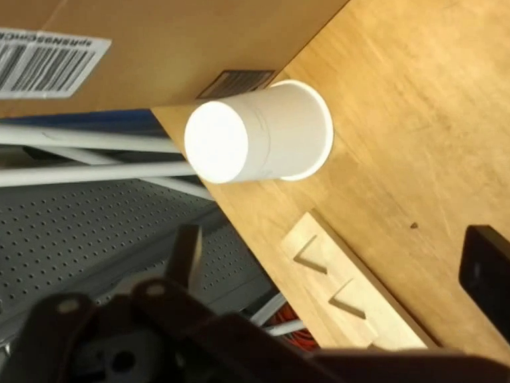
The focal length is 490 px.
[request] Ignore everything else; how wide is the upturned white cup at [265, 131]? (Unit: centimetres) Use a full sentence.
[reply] The width across the upturned white cup at [265, 131] works out to 7.1 cm.
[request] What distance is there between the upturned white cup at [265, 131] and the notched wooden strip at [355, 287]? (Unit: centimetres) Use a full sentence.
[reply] The notched wooden strip at [355, 287] lies at a distance from the upturned white cup at [265, 131] of about 16.1 cm.
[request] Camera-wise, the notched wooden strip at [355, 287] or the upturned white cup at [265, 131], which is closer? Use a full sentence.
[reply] In this photo, of the notched wooden strip at [355, 287] and the upturned white cup at [265, 131], the one closer to the camera is the upturned white cup.
